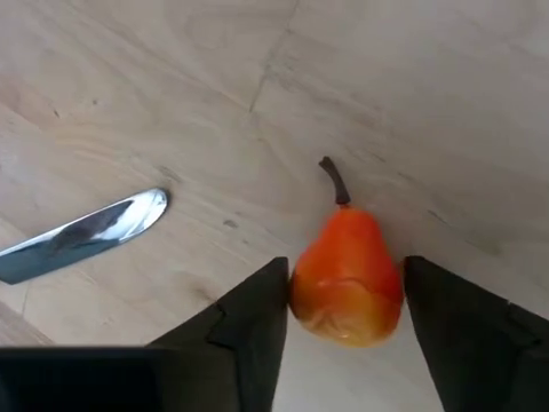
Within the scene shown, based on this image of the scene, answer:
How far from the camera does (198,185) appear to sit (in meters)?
0.12

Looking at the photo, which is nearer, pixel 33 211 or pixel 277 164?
pixel 277 164

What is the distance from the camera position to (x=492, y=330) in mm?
60

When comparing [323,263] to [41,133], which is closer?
[323,263]

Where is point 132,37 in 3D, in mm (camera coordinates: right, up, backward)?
(-44, 52, -119)

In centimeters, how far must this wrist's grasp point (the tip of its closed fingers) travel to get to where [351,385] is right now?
4.3

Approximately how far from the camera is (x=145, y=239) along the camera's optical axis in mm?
139

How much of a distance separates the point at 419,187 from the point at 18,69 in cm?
14.5

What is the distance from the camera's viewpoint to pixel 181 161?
124 mm

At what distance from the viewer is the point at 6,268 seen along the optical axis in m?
0.17

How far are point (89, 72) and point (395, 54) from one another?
0.327ft

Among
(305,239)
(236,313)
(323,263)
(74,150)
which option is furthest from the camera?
(74,150)

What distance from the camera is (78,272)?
0.16 m

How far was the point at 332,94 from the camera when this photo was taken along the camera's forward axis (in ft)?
0.32

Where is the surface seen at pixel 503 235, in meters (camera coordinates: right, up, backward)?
(0.060, -0.008, -0.090)

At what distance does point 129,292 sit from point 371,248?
0.332 feet

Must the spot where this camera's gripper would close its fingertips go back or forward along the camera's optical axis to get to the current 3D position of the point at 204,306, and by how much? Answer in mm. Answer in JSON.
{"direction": "forward", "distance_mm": 30}

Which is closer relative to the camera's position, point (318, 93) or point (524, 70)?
point (524, 70)

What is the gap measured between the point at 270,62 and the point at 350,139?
31mm

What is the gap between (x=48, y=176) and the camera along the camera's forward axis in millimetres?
150

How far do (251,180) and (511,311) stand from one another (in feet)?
0.25

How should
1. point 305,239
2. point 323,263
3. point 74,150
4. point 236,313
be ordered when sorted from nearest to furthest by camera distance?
point 236,313 → point 323,263 → point 305,239 → point 74,150

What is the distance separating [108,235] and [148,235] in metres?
0.02

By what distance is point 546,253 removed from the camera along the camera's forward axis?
0.09m

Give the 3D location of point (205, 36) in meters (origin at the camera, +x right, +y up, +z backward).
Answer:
(-0.020, 0.049, -0.109)

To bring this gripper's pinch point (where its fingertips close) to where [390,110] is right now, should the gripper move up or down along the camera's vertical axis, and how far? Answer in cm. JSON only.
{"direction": "up", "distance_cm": 4.4}

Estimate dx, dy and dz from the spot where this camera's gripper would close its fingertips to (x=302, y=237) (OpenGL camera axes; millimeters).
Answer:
(-12, 9, -6)
